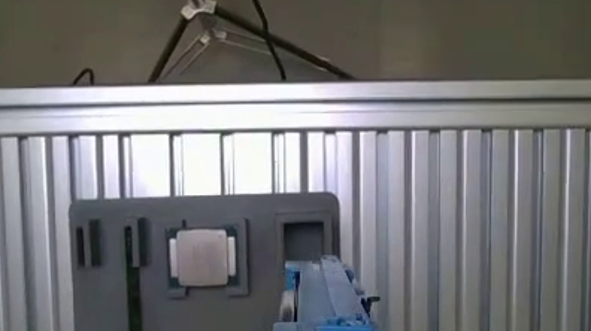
Does the processor chip need to move down or up in the image so that it reaches the grey fixture?
down
I need the grey fixture at the processor chip. Do I move it left or right in the picture?
right
Is the processor chip narrow enough for fingers limited to a 40mm opening? Yes or no?
no
